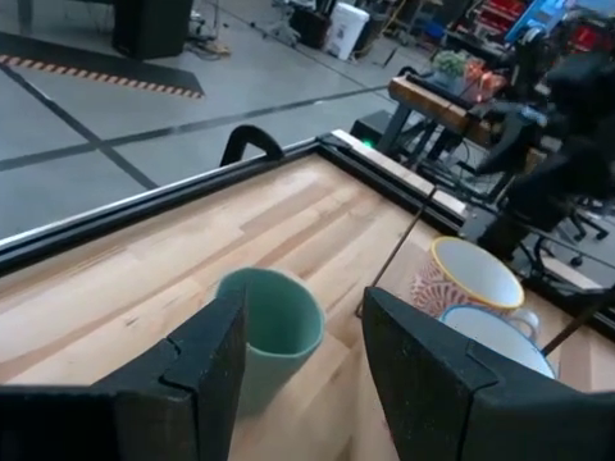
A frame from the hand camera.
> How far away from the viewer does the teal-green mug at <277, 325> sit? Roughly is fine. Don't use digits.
Thirty-seven centimetres
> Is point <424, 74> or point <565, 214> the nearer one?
Point <565, 214>
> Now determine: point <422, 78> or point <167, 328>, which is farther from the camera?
Point <422, 78>
